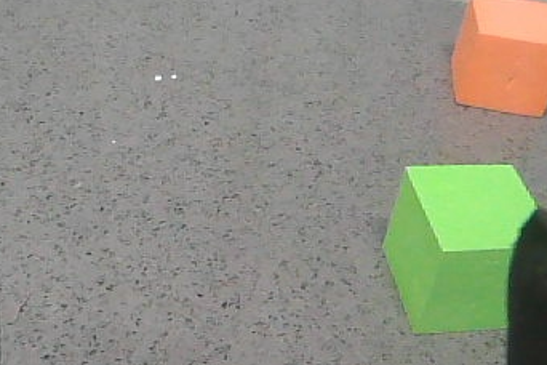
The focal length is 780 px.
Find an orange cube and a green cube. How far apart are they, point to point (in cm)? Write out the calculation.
Orange cube: pixel (514, 47), depth ≈ 53.2 cm
Green cube: pixel (459, 215), depth ≈ 38.6 cm
Difference in the image plane ≈ 12.2 cm
Depth difference = 53.2 - 38.6 = 14.6 cm
Distance = √(difference in the image plane² + depth difference²) = √(12.2² + 14.6²) = 19.0 cm
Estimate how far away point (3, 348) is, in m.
0.370
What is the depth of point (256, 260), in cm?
43.1
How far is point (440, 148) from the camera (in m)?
0.527
